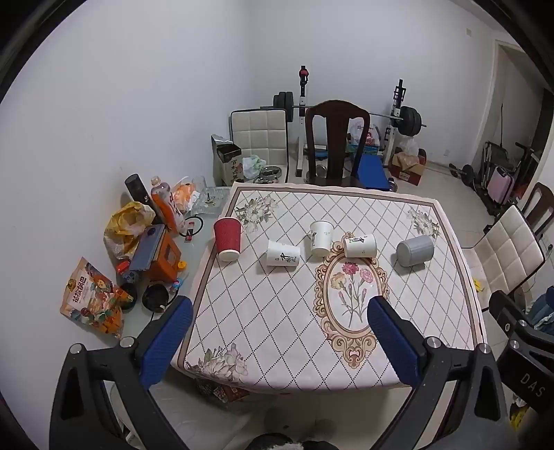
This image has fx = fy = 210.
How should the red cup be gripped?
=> Grip it gently around its sides so that it isn't crushed.
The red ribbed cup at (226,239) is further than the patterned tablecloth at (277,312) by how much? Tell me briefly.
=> 83 mm, approximately.
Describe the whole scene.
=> A table with a patterned white cloth stands in a room with pale walls, and several cups are spread across it, some upright and some on their sides. Chairs surround the table, and a barbell rests on a rack behind it. Assorted bags, bottles and other items are cluttered on the left.
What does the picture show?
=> It shows a gripper's view of a cloth-covered table with several cups on it, in a cluttered room with chairs and weightlifting equipment.
